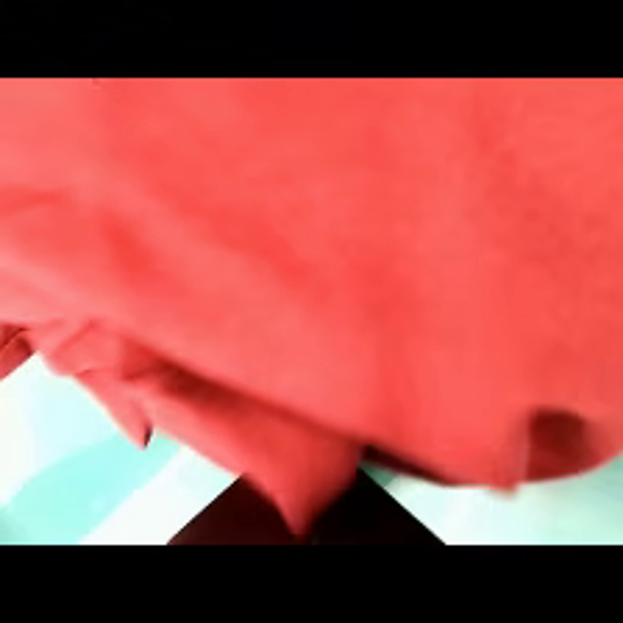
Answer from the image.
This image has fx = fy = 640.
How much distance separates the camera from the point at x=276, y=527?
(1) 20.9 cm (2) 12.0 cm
2
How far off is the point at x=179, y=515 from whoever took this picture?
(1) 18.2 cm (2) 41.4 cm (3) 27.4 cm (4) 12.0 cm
3
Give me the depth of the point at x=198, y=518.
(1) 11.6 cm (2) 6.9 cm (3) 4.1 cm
1
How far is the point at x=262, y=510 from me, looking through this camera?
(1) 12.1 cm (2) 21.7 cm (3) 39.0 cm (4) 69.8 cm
1
